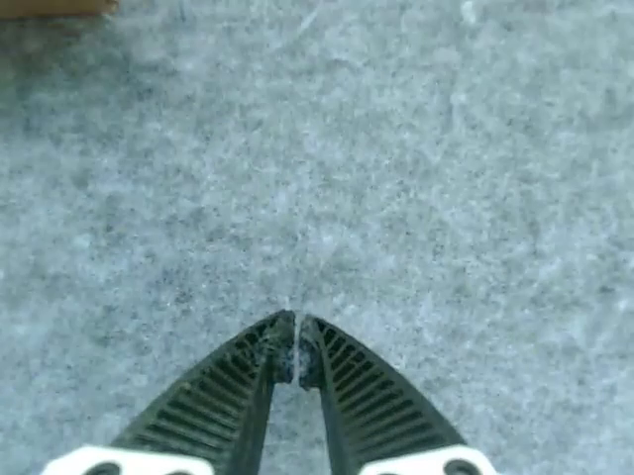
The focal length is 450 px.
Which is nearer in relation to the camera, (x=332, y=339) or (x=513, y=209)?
(x=332, y=339)

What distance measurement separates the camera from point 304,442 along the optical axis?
0.132 meters

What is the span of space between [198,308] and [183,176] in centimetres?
4.3

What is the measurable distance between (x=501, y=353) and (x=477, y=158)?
0.197ft

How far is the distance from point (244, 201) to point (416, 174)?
0.056m

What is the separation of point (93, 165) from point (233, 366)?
91 mm

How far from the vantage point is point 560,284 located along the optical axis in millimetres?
134

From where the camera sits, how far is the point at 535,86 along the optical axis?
0.144 metres

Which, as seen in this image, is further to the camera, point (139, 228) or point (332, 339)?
point (139, 228)

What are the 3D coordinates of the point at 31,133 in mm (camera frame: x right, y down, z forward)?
(-101, -36, 152)

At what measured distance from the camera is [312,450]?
0.432 ft

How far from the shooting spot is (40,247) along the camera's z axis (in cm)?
14.6

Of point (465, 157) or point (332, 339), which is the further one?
point (465, 157)

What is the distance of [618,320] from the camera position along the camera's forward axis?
0.431ft

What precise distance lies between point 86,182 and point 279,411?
0.097m

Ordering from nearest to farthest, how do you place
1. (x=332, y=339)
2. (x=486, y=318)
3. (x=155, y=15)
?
(x=332, y=339) → (x=486, y=318) → (x=155, y=15)

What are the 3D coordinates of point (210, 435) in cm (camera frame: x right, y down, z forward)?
(-2.1, 3.6, 8.1)

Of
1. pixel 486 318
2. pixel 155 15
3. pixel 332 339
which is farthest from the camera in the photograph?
pixel 155 15

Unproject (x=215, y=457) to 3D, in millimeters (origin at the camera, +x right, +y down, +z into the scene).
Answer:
(-19, 38, 77)

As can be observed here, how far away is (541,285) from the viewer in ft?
0.441

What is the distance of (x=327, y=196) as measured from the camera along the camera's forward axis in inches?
5.61

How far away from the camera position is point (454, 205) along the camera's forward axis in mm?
140

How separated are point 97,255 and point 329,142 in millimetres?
83
